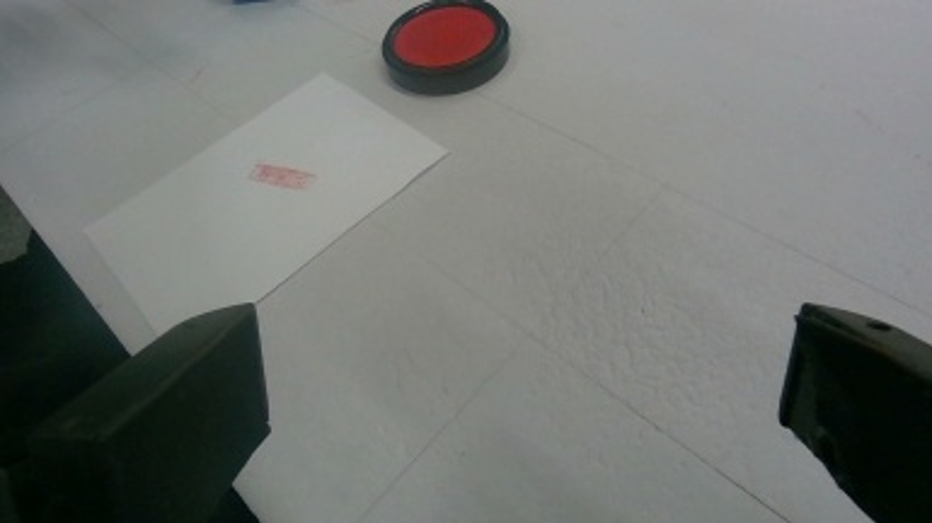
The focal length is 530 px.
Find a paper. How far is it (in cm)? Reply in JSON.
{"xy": [219, 231], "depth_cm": 24.2}
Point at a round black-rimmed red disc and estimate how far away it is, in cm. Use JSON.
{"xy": [446, 39], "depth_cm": 27.9}
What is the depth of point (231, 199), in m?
0.252
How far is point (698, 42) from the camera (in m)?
0.273
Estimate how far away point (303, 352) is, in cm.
20.3
